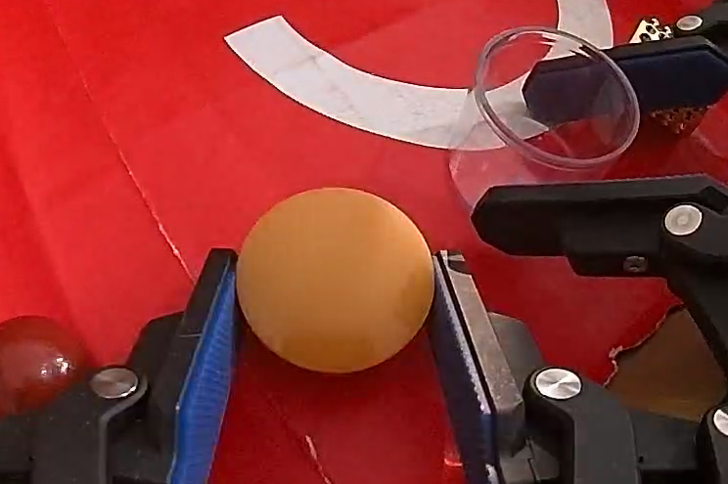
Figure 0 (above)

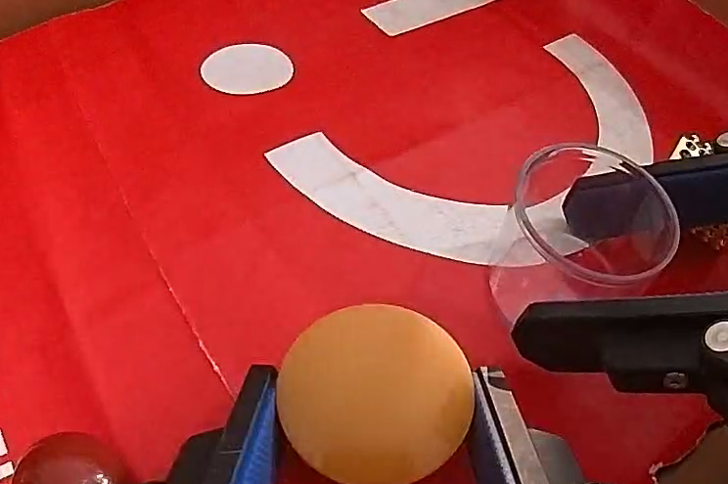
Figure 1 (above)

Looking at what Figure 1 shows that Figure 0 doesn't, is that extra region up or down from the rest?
up

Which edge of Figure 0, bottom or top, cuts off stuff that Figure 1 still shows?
top

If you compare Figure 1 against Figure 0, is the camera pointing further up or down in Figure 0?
down

